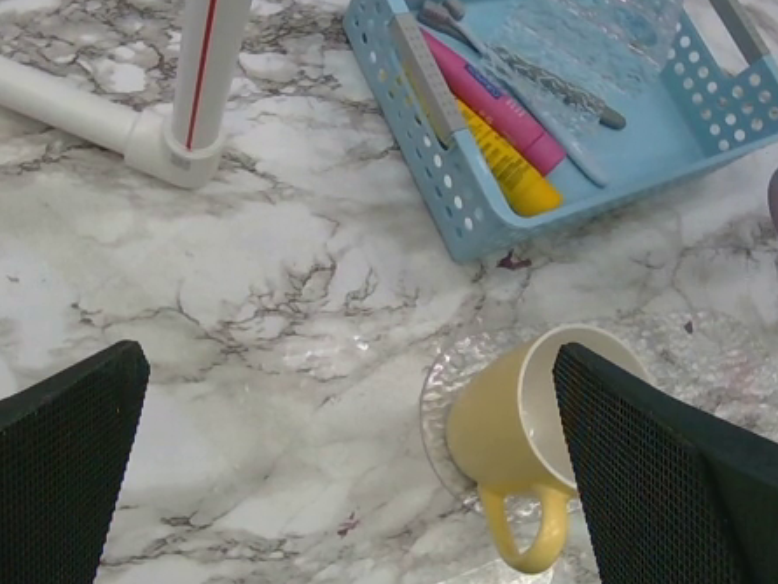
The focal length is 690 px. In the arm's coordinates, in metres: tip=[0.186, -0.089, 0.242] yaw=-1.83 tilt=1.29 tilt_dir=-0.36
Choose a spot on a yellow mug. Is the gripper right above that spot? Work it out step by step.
Yellow mug: at (507, 443)
Going straight down, the gripper lands at: (214, 476)
Error right in the picture ≈ 0.124 m
Error up in the picture ≈ 0.011 m
Picture right, in the arm's axes = (cos(yaw), sin(yaw)) = (cos(-1.83), sin(-1.83)) = (-0.256, -0.967)
Picture up, in the arm's axes = (-sin(yaw), cos(yaw)) = (0.967, -0.256)
Move = error right × picture right + error up × picture up = 0.124 × (-0.256, -0.967) + 0.011 × (0.967, -0.256) = (-0.021, -0.123) m
Goal = tip + move = (0.186, -0.089) + (-0.021, -0.123) = (0.165, -0.212) m
Distance to move = √((-0.021)² + (-0.123)²) = 0.125 m
Lined up (within 0.02 m)? 0.125 ≥ 0.02, so no
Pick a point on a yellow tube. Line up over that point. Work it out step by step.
Yellow tube: at (532, 194)
Going straight down, the gripper lands at: (214, 476)
Error right in the picture ≈ 0.184 m
Error up in the picture ≈ 0.182 m
Picture right, in the arm's axes = (cos(yaw), sin(yaw)) = (cos(-1.83), sin(-1.83)) = (-0.256, -0.967)
Picture up, in the arm's axes = (-sin(yaw), cos(yaw)) = (0.967, -0.256)
Move = error right × picture right + error up × picture up = 0.184 × (-0.256, -0.967) + 0.182 × (0.967, -0.256) = (0.129, -0.225) m
Goal = tip + move = (0.186, -0.089) + (0.129, -0.225) = (0.315, -0.314) m
Distance to move = √(0.129² + (-0.225)²) = 0.259 m
Lined up already (within 0.02 m)? 0.259 ≥ 0.02, so no
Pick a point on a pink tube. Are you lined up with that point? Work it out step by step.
Pink tube: at (469, 84)
Going straight down, the gripper lands at: (214, 476)
Error right in the picture ≈ 0.142 m
Error up in the picture ≈ 0.259 m
Picture right, in the arm's axes = (cos(yaw), sin(yaw)) = (cos(-1.83), sin(-1.83)) = (-0.256, -0.967)
Picture up, in the arm's axes = (-sin(yaw), cos(yaw)) = (0.967, -0.256)
Move = error right × picture right + error up × picture up = 0.142 × (-0.256, -0.967) + 0.259 × (0.967, -0.256) = (0.214, -0.204) m
Goal = tip + move = (0.186, -0.089) + (0.214, -0.204) = (0.400, -0.293) m
Distance to move = √(0.214² + (-0.204)²) = 0.296 m
Lined up (within 0.02 m)? 0.296 ≥ 0.02, so no
